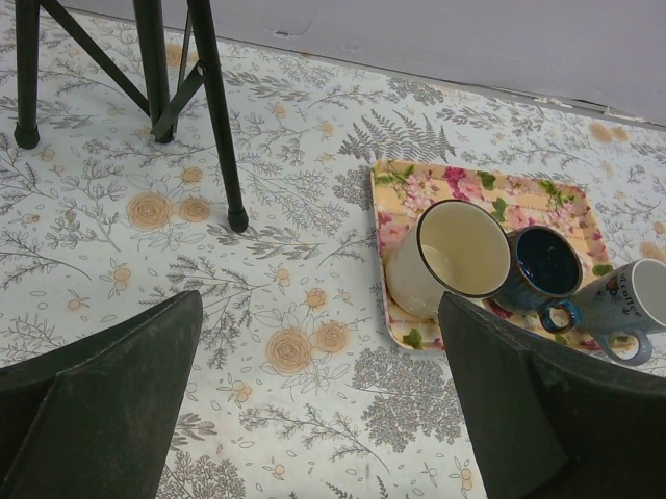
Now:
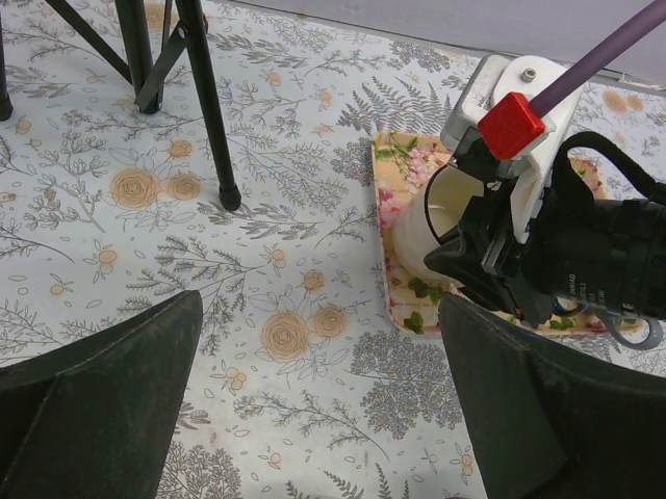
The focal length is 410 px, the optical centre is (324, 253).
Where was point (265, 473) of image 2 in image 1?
[269, 484]
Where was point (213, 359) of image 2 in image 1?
[220, 372]
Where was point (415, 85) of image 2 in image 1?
[411, 117]
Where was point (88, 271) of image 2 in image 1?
[104, 288]
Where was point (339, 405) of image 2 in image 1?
[341, 419]
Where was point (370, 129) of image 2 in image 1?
[370, 157]
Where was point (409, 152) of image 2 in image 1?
[406, 178]
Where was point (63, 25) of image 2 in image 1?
[88, 63]
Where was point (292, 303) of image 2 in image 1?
[296, 319]
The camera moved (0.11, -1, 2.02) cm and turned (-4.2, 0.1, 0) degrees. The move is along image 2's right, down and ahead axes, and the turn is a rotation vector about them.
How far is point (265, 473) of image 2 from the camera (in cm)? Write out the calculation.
In image 1: (269, 484)
Lens distortion: small
Without the rotation = (269, 484) rotated by (4.2, -0.1, 0) degrees = (270, 446)
Disparity in y = 446 - 473 = -27 px
Pixels from centre = 446 - 253 = 193 px
Depth = (focal length · move down - pixels from centre · move ahead) / disparity = (410 · (-1) - 193 · 2.02) / (-27) = (-410 - 389.86) / (-27) = -799.86 / (-27) = 29.6 cm
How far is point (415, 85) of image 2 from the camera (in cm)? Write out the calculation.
In image 1: (411, 117)
Lens distortion: small
Without the rotation = (411, 117) rotated by (4.2, -0.1, 0) degrees = (413, 83)
Disparity in x = 413 - 415 = -2 px, too small to triangulate
Estimated depth ≈ 48.4 cm
